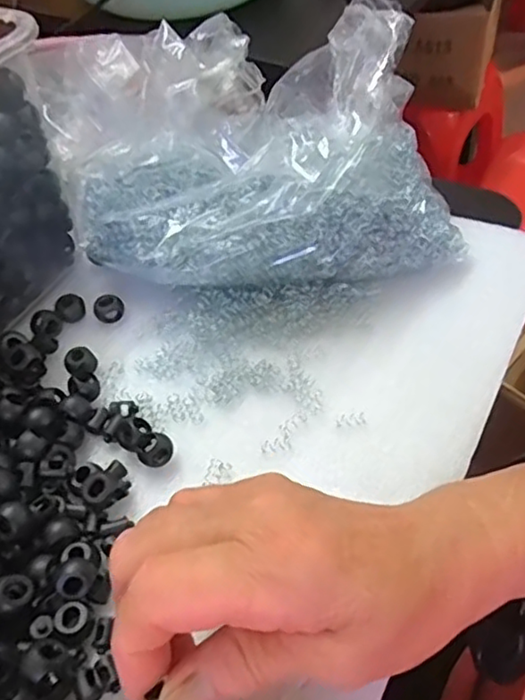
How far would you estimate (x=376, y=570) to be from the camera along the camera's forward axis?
0.632 feet

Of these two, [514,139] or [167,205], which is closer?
[167,205]

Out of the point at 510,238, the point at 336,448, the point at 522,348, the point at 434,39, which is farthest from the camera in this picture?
the point at 434,39

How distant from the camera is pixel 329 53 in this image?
37.7cm

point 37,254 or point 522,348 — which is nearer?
point 37,254

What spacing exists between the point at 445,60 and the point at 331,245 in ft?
2.393

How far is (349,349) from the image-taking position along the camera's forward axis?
1.208ft

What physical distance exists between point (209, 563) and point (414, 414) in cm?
17.7

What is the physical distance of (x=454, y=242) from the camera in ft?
1.293

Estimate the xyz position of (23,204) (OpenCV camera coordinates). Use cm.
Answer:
(-13.5, -8.3, 38.6)

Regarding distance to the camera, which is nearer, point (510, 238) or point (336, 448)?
point (336, 448)

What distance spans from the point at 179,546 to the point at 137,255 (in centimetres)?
23.0

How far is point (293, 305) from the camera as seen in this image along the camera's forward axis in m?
0.383

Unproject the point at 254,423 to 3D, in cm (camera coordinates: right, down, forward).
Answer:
(-0.4, 4.0, 34.3)

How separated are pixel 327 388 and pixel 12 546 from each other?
17.2cm

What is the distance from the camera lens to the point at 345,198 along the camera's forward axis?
1.186ft

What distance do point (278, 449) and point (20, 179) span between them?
21.1 cm

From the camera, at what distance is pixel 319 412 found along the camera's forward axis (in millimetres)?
342

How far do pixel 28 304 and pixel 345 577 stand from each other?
11.93 inches

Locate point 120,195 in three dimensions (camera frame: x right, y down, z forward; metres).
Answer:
(-0.082, -0.090, 0.391)

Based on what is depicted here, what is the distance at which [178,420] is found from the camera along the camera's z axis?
1.148ft

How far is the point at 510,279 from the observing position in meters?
0.389

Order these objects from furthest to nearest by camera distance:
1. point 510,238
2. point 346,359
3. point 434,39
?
point 434,39, point 510,238, point 346,359
